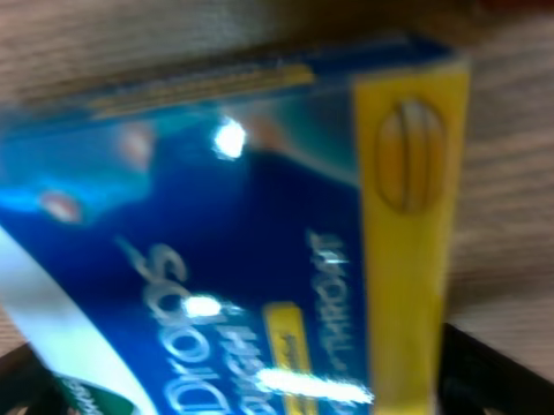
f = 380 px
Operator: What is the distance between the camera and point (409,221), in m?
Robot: 0.057 metres.
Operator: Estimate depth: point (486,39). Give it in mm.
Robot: 68 millimetres.
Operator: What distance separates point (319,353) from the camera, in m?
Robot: 0.067 metres.
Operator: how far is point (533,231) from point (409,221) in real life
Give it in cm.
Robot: 4.9 centimetres.
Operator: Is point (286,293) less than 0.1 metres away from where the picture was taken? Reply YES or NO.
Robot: YES.
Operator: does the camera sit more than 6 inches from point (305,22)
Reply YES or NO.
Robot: NO.
